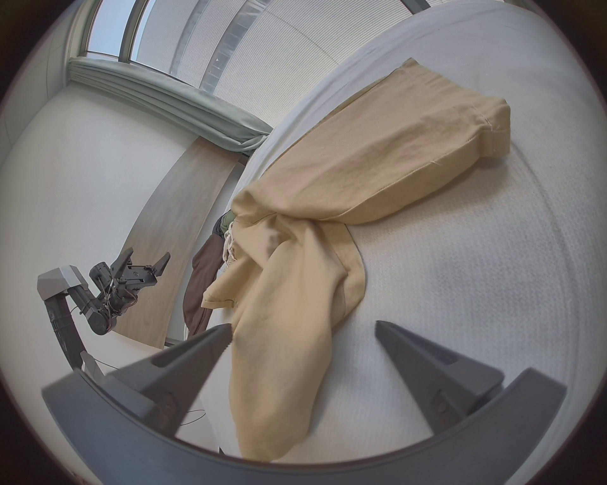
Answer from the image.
Camera distance of point (168, 235)?
Answer: 78.2 centimetres.
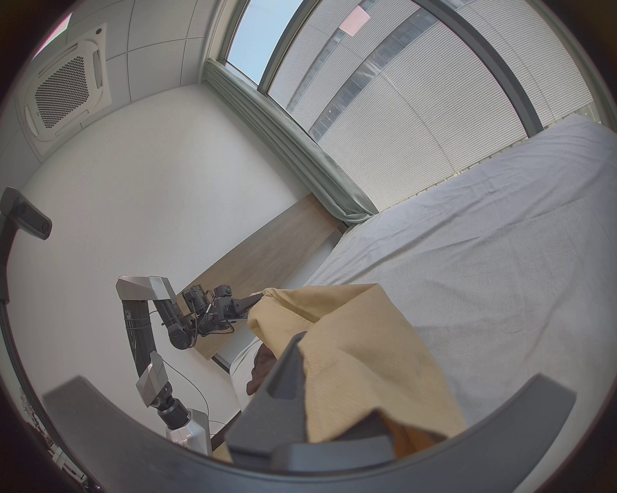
Camera distance of point (303, 181)?
Answer: 140.6 centimetres.
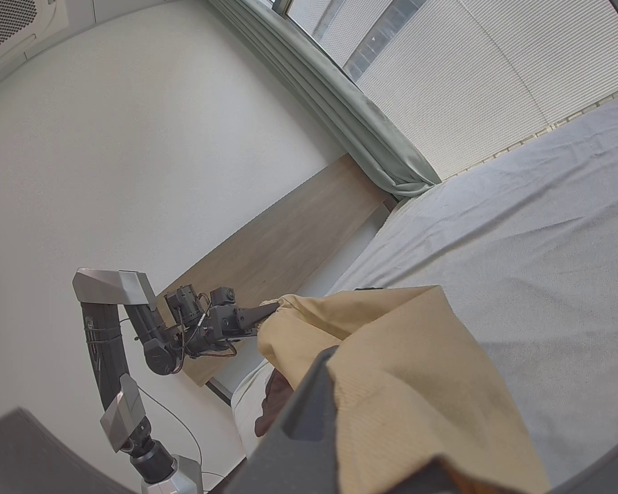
Camera distance of point (475, 81)?
Answer: 76.8 centimetres.
